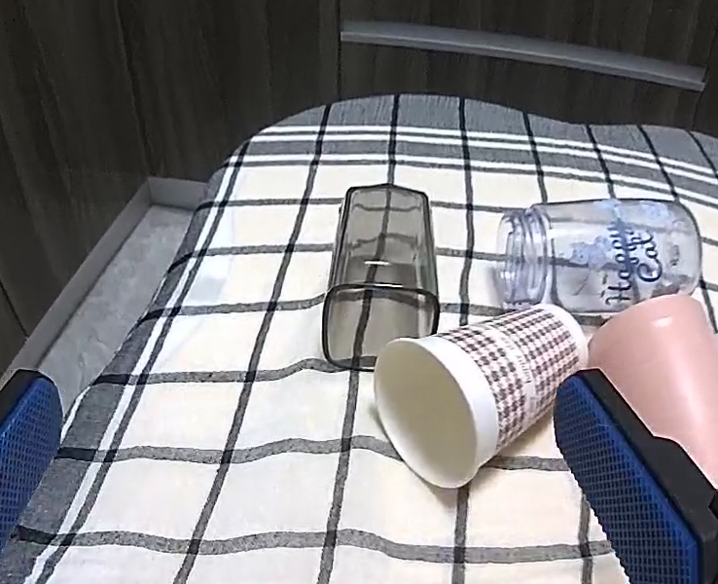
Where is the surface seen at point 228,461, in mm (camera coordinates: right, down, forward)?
(-63, 85, 282)

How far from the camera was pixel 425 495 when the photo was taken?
0.275 metres

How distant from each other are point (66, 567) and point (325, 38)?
830 mm

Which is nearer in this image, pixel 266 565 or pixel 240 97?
pixel 266 565

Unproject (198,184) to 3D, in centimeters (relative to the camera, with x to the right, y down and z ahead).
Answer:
(-31.1, -20.6, 112.2)

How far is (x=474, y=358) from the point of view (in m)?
0.254

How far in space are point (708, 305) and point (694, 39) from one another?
60.2 centimetres

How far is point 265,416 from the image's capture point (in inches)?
11.93

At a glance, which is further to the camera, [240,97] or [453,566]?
[240,97]

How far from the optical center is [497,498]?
275 millimetres

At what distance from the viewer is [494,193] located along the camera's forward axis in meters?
0.453

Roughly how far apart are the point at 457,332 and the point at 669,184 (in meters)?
0.317

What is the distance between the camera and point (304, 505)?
26.7 cm

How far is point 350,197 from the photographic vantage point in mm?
342

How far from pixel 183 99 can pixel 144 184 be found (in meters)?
0.218

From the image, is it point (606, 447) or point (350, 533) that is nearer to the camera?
point (606, 447)

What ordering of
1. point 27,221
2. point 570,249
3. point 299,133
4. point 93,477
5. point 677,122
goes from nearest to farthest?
point 93,477 → point 570,249 → point 299,133 → point 27,221 → point 677,122

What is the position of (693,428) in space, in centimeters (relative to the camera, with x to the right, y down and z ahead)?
(14.9, 6.5, 23.4)

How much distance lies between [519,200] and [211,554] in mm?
334

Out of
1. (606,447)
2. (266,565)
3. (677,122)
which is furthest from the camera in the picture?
(677,122)

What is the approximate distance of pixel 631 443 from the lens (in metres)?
0.090

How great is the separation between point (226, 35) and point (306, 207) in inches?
23.53

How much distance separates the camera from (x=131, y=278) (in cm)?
104.5
